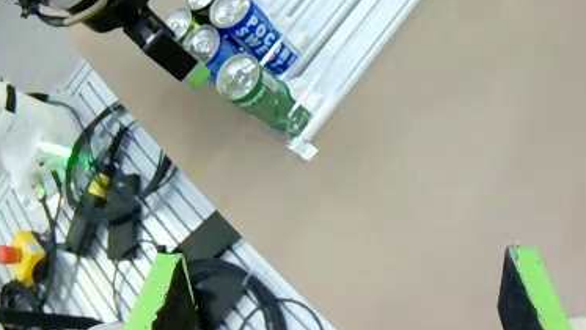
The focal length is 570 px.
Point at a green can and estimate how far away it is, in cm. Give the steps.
Position in the image: (244, 84)
Edge pixels: (249, 113), (278, 80)
Span in the image = √((278 - 249)² + (113 - 80)²) = 44 px
Physical span ≈ 4.7 cm
Distance from the camera = focal length × physical span / span in the image = 570 × 4.7 / 44 = 60.9 cm
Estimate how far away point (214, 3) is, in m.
0.640
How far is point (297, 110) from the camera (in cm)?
66.0
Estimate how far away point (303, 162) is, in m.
0.685
